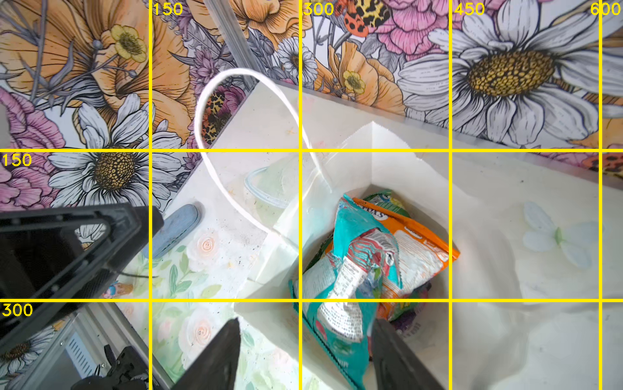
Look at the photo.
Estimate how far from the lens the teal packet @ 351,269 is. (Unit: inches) 7.1
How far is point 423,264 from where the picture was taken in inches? 9.1
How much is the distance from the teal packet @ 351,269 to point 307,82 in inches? 22.4
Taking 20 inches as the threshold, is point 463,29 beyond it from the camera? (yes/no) no
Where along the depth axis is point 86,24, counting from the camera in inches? 15.2
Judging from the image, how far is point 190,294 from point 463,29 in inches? 26.8
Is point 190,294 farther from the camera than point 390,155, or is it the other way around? point 190,294
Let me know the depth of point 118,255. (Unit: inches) 6.1
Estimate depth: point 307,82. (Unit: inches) 24.1
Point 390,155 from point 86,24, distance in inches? 22.0
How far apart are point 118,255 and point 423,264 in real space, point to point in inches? 10.6
